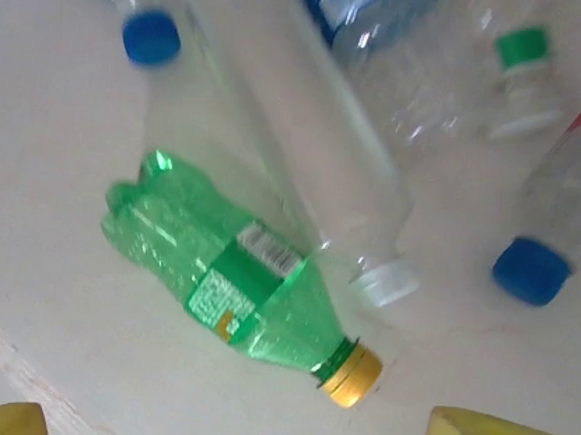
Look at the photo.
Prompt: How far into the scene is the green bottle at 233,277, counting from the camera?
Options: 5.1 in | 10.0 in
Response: 10.0 in

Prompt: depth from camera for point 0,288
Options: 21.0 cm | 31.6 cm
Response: 31.6 cm

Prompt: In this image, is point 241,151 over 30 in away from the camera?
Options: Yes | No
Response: No

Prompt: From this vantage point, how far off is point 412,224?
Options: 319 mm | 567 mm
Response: 319 mm

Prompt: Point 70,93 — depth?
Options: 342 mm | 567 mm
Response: 342 mm

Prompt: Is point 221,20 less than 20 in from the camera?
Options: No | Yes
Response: Yes

